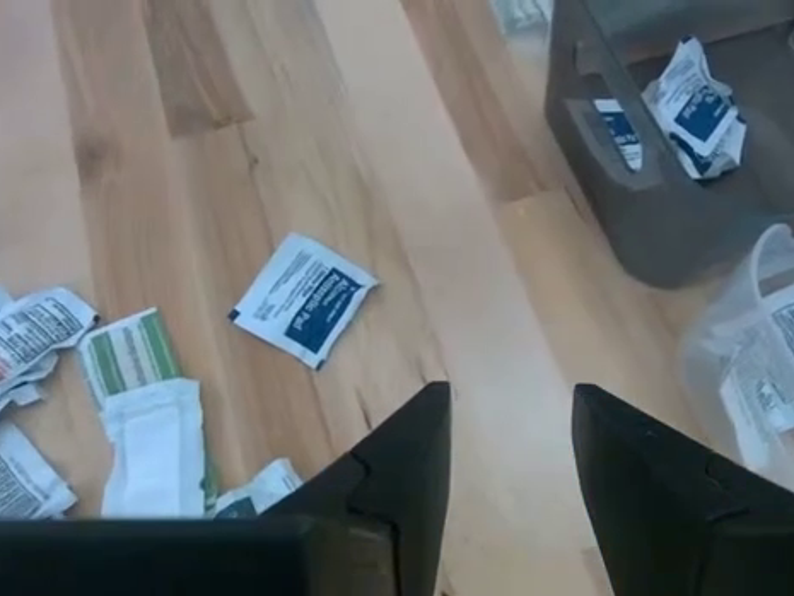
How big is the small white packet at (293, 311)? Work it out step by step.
Actual span ≈ 4.8 cm
Edges: (272, 344), (334, 252)
Span in pixels = √((334 - 272)² + (344 - 252)²) = 111 px
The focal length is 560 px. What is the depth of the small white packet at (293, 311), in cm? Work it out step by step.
Depth = focal length × actual span / span in pixels = 560 × 4.8 / 111 = 24.2 cm
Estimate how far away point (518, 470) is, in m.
0.217
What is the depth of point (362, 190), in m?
0.258
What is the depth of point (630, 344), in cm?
23.7
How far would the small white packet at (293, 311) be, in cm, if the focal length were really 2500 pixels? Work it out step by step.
Depth = focal length × actual span / span in pixels = 2500 × 4.8 / 111 = 108.1 cm
